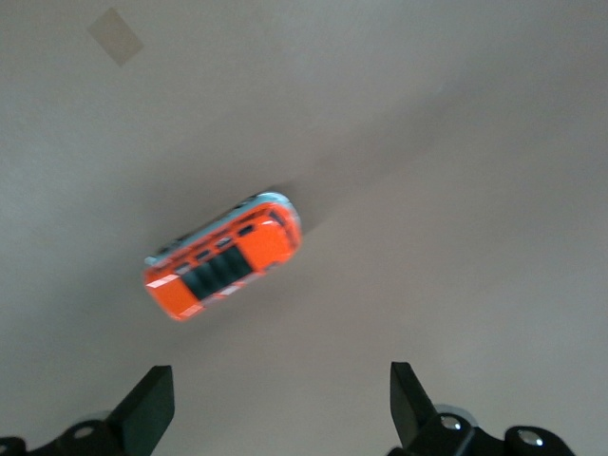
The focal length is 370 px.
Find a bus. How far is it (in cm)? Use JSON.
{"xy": [223, 257], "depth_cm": 25.6}
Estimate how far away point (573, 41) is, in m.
0.291
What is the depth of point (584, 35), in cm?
29.1
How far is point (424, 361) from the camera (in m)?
0.391
